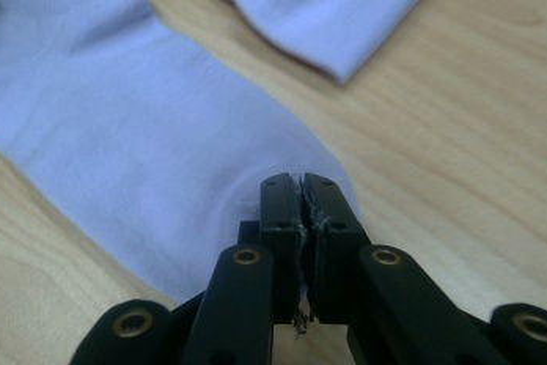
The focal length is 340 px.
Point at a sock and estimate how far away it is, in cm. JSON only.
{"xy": [143, 137], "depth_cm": 10.9}
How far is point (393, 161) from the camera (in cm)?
12.8
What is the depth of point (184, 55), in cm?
14.2
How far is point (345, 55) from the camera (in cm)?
13.3
